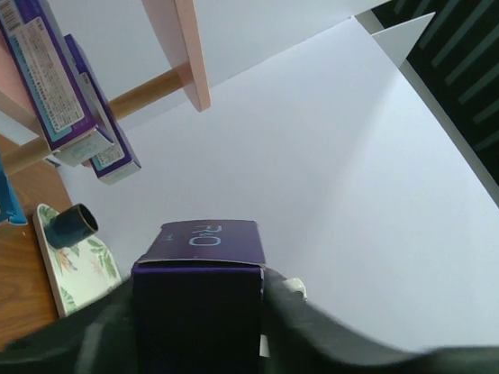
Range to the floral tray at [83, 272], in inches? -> 28.3 in.
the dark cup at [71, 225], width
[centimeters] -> 6.2 cm.
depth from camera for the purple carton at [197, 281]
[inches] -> 4.1 in.
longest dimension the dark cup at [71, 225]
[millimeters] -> 94 mm.
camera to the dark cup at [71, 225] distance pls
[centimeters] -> 63.4 cm.
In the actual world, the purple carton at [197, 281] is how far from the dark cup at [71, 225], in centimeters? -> 59.5 cm.
